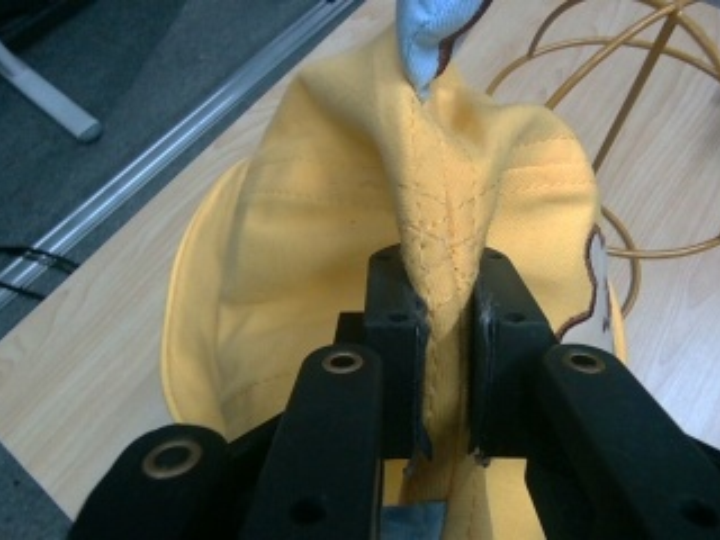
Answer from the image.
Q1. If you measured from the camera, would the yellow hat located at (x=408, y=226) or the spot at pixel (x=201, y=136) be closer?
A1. The yellow hat located at (x=408, y=226)

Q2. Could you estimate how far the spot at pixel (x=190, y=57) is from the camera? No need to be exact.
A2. About 150 centimetres

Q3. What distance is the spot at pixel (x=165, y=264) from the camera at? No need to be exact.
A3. About 47 centimetres

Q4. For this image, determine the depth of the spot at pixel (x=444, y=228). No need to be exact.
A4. About 9 centimetres

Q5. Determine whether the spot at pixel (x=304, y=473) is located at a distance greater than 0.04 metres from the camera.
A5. Yes

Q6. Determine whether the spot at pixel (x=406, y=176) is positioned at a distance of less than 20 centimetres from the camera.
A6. Yes

